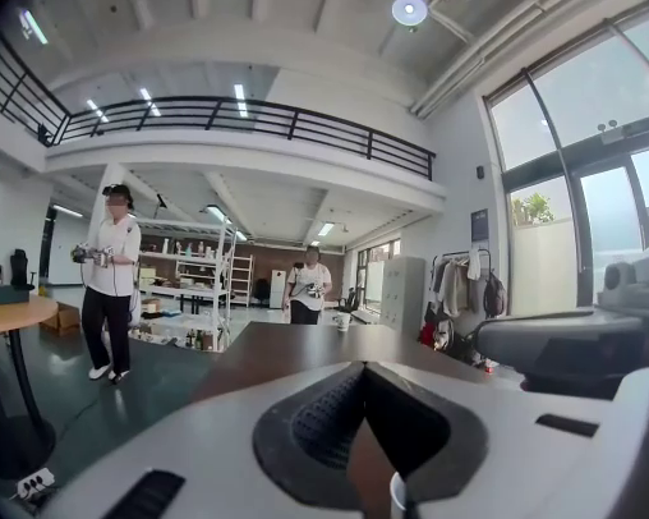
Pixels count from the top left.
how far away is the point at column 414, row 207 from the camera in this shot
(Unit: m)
Its depth is about 2.816 m.

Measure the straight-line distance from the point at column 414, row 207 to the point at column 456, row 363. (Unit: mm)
Around 2769 mm.

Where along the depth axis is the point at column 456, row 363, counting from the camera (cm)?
Roughly 52.6 cm from the viewpoint.

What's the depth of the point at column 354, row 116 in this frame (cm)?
Somewhere near 286.7 cm.

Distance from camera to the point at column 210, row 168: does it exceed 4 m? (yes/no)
no

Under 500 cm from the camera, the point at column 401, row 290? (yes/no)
yes

